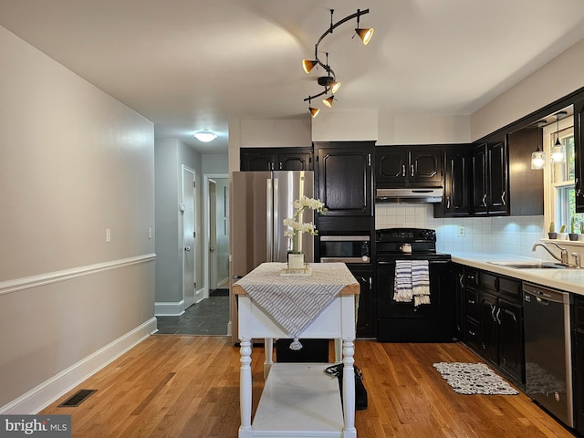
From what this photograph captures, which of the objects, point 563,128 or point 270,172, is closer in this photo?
point 563,128

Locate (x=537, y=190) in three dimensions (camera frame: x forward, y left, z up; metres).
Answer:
(3.74, -2.27, 0.27)

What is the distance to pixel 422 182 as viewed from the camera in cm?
458

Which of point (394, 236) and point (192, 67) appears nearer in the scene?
point (192, 67)

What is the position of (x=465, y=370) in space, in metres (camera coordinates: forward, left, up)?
(3.40, -1.46, -1.27)

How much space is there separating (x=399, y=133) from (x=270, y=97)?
65.2 inches

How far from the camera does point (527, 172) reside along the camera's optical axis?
148 inches

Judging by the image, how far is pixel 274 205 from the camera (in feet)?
13.6

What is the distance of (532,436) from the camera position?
2.35 metres

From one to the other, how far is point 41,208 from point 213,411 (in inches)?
72.1

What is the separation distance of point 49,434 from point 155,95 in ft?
9.20

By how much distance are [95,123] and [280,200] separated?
183 centimetres

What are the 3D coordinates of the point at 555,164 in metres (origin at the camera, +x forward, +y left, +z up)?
(3.59, -2.33, 0.48)

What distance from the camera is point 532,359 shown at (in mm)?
2758

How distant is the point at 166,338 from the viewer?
4.52 meters

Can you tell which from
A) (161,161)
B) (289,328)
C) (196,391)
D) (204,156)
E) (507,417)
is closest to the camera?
(289,328)

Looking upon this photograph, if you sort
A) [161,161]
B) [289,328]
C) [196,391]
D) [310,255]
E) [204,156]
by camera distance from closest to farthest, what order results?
[289,328] < [196,391] < [310,255] < [161,161] < [204,156]

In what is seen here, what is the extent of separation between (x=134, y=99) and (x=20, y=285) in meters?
2.07

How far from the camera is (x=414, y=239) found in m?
4.64

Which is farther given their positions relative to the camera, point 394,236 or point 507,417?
point 394,236

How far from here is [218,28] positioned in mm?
2508

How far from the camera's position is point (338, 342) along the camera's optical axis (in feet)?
10.0

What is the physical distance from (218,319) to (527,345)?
3692mm
